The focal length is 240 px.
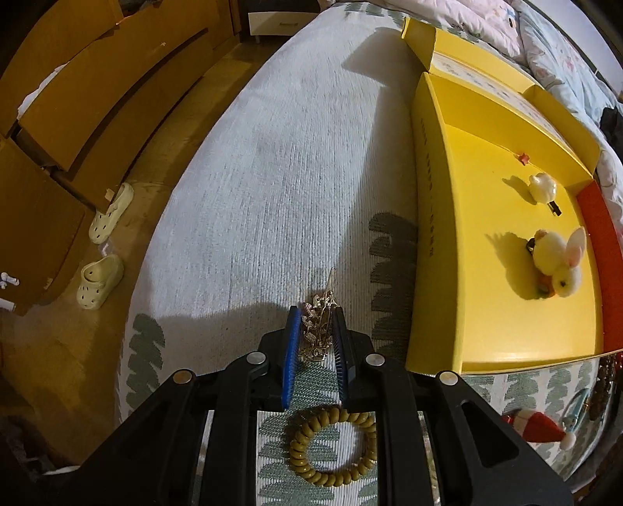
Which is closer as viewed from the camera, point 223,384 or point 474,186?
point 223,384

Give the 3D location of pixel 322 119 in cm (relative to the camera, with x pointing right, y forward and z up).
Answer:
(0.8, 19.1, 11.9)

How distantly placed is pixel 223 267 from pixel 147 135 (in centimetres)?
82.9

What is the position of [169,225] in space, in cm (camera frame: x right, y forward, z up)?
(-12.1, 17.6, 2.3)

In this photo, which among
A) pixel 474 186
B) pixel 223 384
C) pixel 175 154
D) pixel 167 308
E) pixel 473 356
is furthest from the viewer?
pixel 175 154

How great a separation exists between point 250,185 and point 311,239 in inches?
2.56

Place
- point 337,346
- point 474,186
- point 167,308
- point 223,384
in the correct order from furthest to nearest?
1. point 474,186
2. point 167,308
3. point 337,346
4. point 223,384

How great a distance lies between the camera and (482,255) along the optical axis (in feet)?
0.49

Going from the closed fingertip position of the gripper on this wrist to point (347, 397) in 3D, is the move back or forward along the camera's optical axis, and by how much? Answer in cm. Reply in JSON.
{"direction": "back", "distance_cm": 6.6}

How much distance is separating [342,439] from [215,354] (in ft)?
0.31

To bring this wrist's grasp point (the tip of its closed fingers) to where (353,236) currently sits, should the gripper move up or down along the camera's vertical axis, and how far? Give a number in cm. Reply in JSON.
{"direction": "up", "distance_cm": 4.6}

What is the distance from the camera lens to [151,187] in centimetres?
67.6

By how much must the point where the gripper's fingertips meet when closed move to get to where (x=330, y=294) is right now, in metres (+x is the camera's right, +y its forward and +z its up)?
(0.011, 0.007, 0.011)

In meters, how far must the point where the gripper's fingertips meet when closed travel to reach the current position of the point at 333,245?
0.05

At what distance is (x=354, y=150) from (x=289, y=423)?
0.637 ft

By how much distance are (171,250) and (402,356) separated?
179mm

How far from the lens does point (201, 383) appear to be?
6.6 centimetres

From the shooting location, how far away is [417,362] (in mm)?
107

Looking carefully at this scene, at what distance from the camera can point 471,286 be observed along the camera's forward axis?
141mm

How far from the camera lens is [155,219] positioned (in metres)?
0.64

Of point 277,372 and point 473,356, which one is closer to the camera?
point 277,372

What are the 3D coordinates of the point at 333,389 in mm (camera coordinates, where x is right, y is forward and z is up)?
(12, 120, -77)

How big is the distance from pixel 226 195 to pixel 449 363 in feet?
0.57

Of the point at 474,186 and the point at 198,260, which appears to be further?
the point at 474,186

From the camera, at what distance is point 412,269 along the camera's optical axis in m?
0.15

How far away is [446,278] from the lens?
0.10 metres

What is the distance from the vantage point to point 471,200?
17.0 centimetres
